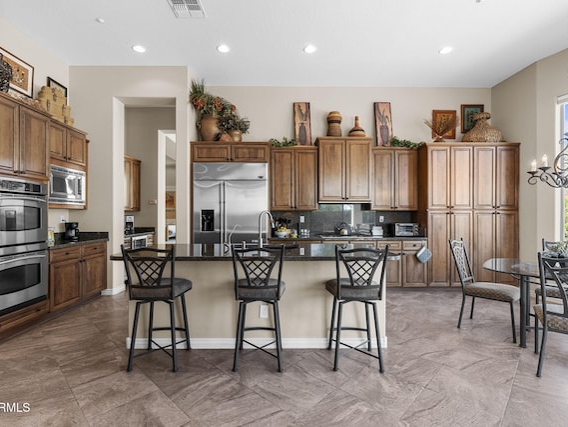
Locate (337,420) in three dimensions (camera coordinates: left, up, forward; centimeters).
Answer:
(-33, -128, 193)

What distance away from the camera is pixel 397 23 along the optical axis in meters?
3.69

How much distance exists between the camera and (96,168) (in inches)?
185

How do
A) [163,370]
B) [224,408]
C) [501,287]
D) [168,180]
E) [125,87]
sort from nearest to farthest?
[224,408] < [163,370] < [501,287] < [125,87] < [168,180]

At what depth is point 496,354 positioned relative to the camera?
286cm

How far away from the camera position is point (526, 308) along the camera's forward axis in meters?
3.05

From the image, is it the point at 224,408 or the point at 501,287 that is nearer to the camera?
the point at 224,408

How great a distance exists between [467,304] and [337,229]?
220 centimetres

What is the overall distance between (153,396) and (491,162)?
18.4 ft

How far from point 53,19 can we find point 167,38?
4.11 ft

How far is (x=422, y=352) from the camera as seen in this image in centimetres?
289

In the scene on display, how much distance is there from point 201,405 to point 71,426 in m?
0.76

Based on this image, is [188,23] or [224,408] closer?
[224,408]

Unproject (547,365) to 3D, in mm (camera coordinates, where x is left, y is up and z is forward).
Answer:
(-2211, -1274, 2659)

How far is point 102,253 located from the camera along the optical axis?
15.0 feet

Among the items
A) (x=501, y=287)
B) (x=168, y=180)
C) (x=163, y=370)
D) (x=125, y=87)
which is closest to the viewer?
(x=163, y=370)

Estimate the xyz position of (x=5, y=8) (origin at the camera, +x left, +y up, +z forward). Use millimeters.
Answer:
(3108, 2282, 3403)

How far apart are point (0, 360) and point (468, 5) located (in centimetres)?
568

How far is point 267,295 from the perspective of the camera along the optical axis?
2.50m

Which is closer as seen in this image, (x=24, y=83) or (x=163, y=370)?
(x=163, y=370)

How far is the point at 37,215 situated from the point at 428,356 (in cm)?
418

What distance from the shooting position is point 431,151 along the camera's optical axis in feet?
16.7

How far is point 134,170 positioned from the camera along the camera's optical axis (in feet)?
19.4
